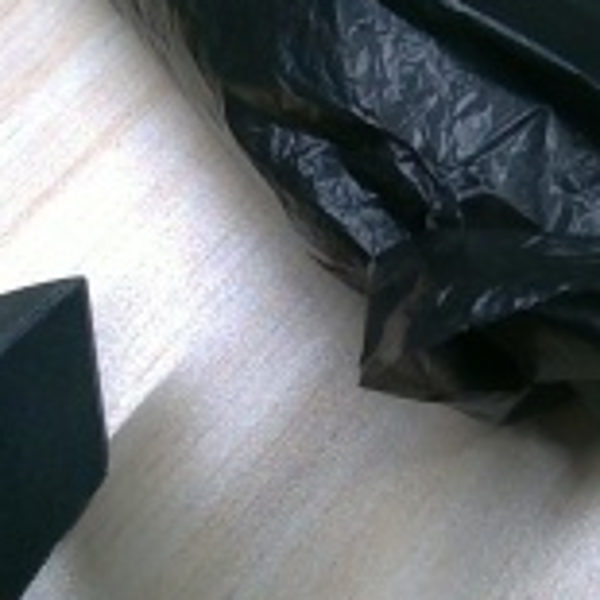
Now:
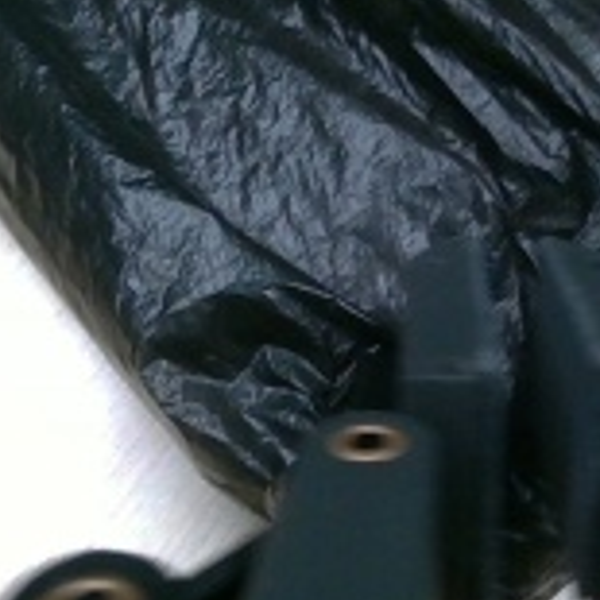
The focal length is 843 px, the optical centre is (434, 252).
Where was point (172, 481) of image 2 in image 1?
[263, 272]
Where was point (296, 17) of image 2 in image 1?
out of view
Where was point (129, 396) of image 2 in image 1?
[220, 178]
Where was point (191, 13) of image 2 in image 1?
out of view
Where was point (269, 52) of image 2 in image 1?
out of view
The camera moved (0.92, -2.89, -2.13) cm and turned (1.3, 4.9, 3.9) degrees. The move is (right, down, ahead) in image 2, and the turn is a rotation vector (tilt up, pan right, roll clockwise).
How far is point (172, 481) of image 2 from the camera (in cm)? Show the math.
Match in image 1: (263, 272)
Lens distortion: small
With the camera's turn undone = (263, 272) rotated by (-1.3, -4.9, -3.9) degrees = (189, 306)
Disparity in y = 306 - 481 = -175 px
Pixels from centre = 306 - 252 = 54 px
Depth = (focal length * move down - pixels from centre * move ahead) / disparity = (843 * (-2.89) - 54 * (-2.13)) / (-175) = (-2436.27 - (-115.02)) / (-175) = -2321.25 / (-175) = 13.3 cm
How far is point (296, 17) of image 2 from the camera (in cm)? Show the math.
Match in image 1: out of view, so can't triangulate
Depth ~ 11.9 cm
